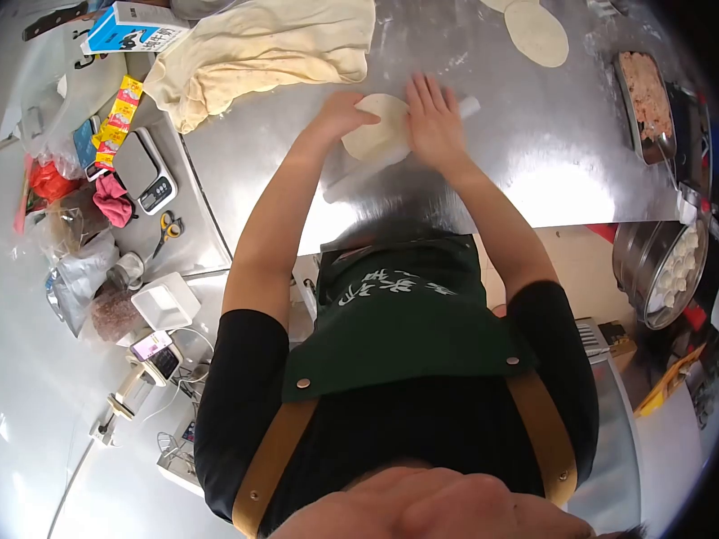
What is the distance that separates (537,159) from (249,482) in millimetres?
615

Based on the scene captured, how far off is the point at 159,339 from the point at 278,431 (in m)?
0.82

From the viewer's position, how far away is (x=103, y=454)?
0.49 m

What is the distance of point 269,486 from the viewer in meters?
0.16

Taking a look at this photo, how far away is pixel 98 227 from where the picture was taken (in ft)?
1.74

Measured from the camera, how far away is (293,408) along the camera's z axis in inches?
8.09

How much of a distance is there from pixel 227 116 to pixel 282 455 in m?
0.54

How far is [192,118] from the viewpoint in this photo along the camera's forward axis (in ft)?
1.25

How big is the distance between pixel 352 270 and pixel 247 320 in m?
0.25

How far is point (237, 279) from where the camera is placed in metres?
0.30

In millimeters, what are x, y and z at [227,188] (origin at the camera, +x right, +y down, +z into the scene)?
(-267, -171, 503)

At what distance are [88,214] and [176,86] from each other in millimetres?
484

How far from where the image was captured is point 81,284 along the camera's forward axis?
48.8 centimetres

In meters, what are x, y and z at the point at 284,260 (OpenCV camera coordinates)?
(-0.091, -0.011, 0.327)

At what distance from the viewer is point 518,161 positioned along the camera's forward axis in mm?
414

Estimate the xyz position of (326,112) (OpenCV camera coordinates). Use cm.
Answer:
(-3.9, -21.6, 33.3)

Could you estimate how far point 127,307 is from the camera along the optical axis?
0.62 m
